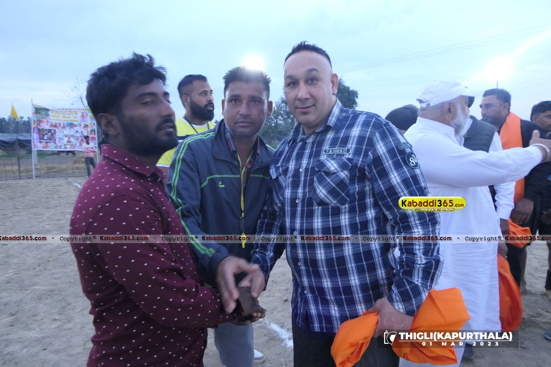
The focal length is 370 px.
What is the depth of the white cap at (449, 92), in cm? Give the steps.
Edges: (419, 104), (480, 91)
Physical span ~ 26.8 cm
Span in the image = sqrt((480 - 419)**2 + (104 - 91)**2) = 62 px
Depth = focal length * physical span / span in the image = 370 * 26.8 / 62 = 159.9 cm
